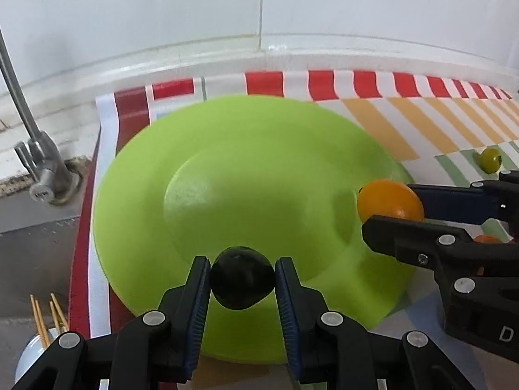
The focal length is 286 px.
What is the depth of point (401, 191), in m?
0.128
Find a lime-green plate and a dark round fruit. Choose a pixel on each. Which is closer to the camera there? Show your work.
Lime-green plate: pixel (199, 165), depth ≈ 21.3 cm
Dark round fruit: pixel (242, 283), depth ≈ 11.0 cm
Depths: 11.0 < 21.3
Closer to the camera: dark round fruit
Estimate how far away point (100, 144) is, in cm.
24.6
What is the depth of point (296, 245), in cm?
17.0
